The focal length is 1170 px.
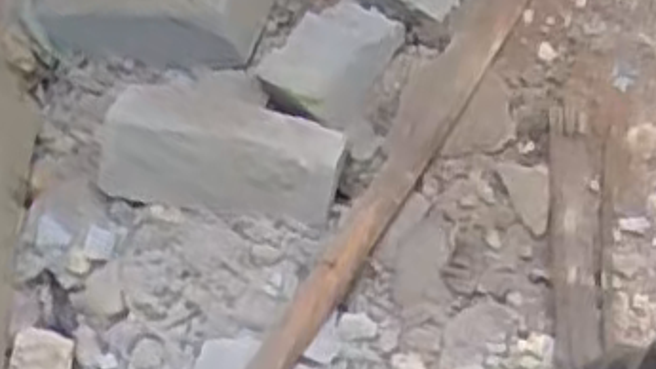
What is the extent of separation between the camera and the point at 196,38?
108.5cm

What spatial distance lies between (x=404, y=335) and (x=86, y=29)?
1.427 feet

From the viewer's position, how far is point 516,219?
965 mm

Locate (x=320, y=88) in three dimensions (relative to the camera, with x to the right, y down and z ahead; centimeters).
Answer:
(-0.7, -8.4, 102.4)

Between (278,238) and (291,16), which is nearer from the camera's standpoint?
(278,238)

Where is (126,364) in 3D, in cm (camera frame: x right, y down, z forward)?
(-16.2, 14.5, 95.7)

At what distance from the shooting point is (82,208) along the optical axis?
40.67 inches

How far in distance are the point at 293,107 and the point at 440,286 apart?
0.704ft

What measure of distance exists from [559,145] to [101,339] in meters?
0.411

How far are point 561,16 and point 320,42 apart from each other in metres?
0.218

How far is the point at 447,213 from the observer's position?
0.987m

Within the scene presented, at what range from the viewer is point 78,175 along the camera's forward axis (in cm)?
106.1

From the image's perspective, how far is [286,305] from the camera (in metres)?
0.952

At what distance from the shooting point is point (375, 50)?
1.061 meters

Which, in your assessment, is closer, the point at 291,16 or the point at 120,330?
the point at 120,330

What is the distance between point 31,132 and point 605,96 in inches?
20.16

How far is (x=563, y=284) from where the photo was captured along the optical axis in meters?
0.945

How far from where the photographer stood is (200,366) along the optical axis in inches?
36.81

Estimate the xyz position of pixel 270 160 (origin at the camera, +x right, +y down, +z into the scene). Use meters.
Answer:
(-0.048, -0.020, 0.990)

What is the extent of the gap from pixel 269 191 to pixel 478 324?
0.211 m

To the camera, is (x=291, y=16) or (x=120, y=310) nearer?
(x=120, y=310)
